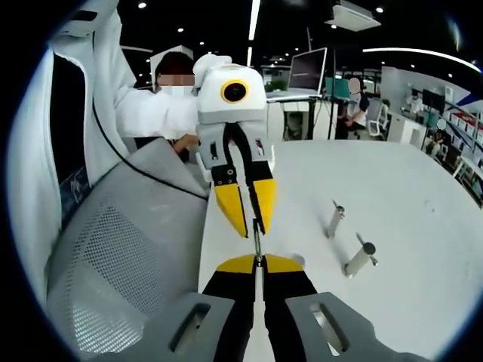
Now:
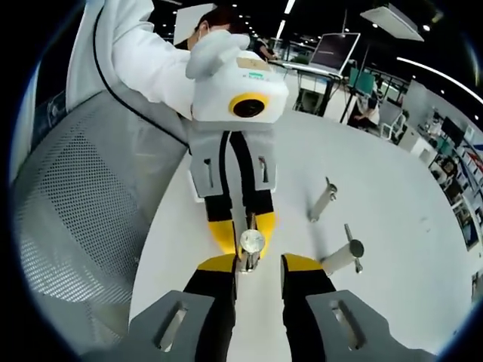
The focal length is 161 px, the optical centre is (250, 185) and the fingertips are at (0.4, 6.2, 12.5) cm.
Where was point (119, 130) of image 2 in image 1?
[145, 198]
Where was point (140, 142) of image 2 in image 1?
[167, 206]
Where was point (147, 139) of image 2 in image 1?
[172, 202]
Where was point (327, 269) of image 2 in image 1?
[350, 271]
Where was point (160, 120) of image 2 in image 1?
[177, 181]
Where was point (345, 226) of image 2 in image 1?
[356, 234]
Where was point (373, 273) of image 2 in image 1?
[390, 268]
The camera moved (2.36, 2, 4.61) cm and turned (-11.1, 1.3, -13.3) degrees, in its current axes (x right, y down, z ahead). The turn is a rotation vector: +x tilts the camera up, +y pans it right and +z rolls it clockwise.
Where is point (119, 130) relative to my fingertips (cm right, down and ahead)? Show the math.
In image 1: (145, 198)
Lens distortion: too large to triangulate
Depth by eye: about 17.1 cm
Right of the camera: about -19.8 cm
Down from the camera: about -8.2 cm
From the fingertips = (right, down, depth) - fingertips = (-19.8, -8.2, 17.1) - (0.4, 6.2, 12.5) = (-20.2, -14.4, 4.6) cm
If I closed now, would that point be between the fingertips? no
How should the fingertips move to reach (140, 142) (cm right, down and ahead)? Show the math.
In image 1: (167, 206)
Lens distortion: too large to triangulate
Depth by eye: about 21.1 cm
Right of the camera: about -18.0 cm
Down from the camera: about -6.9 cm
From the fingertips = (right, down, depth) - fingertips = (-18.0, -6.9, 21.1) - (0.4, 6.2, 12.5) = (-18.4, -13.1, 8.6) cm
If I closed now, would that point be between the fingertips? no
